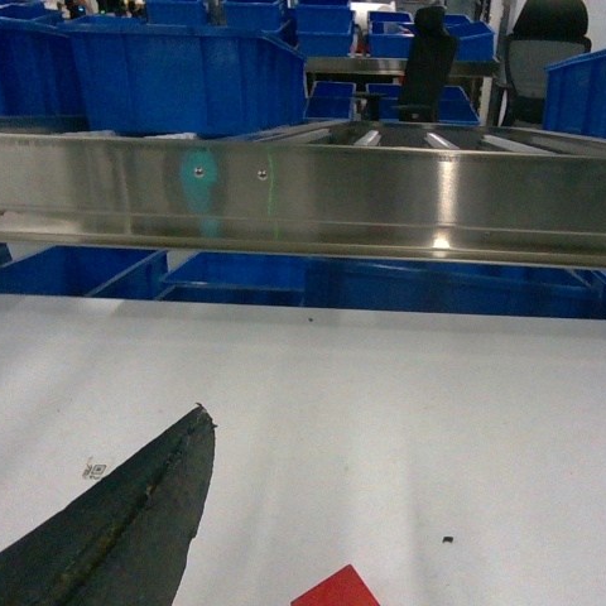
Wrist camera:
Left of the end effector or right of it, where's the red block near 345,587? Answer in a sentence.
Answer:
Measured against the claw, the red block near 345,587 lies left.
Where does the red block near 345,587 lie vertically with respect to the gripper's line of approach, according to the wrist camera (cm)? Answer in a sentence.
Answer:
Viewed through the wrist-mounted camera, the red block near 345,587 is displaced vertically from the gripper's boresight by 16 centimetres down.
How far ahead of the fingertips is the red block near 345,587, measured along the gripper's pointing direction (cm)? Answer in a sentence.
Answer:
The forward offset of the red block near 345,587 from the gripper's fingertips along the gripper's axis is 6 centimetres.
